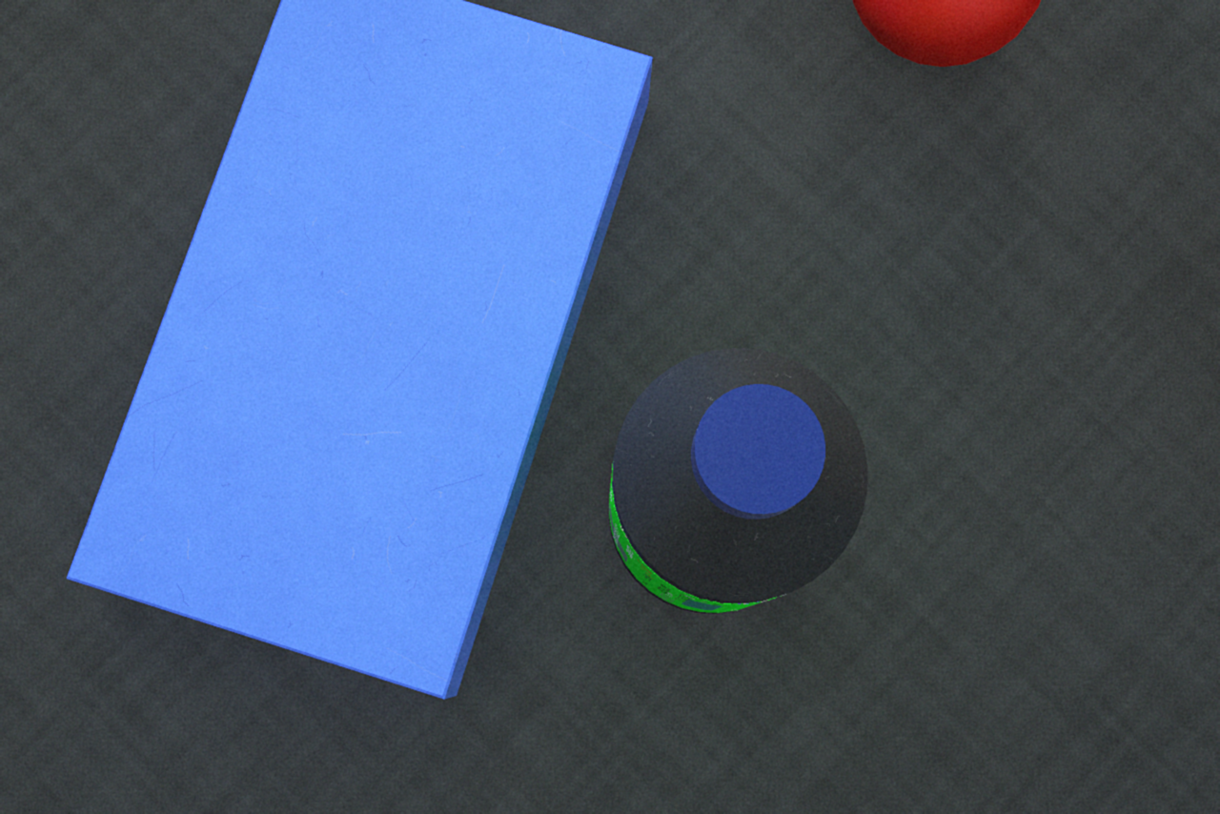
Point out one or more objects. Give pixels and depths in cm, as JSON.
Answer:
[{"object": "box", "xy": [369, 333], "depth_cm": 45.9}]

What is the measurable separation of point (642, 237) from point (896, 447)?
11.1 centimetres

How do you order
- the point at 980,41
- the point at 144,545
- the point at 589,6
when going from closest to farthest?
the point at 144,545 < the point at 980,41 < the point at 589,6

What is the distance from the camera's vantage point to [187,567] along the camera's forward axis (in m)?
0.447

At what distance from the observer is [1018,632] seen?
0.486 meters

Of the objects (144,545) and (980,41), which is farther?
(980,41)

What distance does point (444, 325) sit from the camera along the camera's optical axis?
1.508 feet

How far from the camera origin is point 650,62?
475mm

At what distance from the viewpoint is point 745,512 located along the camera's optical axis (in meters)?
0.339

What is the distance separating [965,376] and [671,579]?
0.166 metres

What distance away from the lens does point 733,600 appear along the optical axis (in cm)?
38.1

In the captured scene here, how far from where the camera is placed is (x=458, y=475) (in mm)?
452

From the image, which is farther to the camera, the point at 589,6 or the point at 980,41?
the point at 589,6

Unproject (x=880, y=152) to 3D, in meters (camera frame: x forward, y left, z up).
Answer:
(0.513, -0.093, 0.087)

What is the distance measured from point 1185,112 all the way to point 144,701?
1.318ft

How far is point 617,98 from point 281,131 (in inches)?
4.18

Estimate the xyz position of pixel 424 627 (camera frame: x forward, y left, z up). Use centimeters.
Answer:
(44.4, 5.5, -6.6)

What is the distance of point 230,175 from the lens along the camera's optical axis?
46.7cm
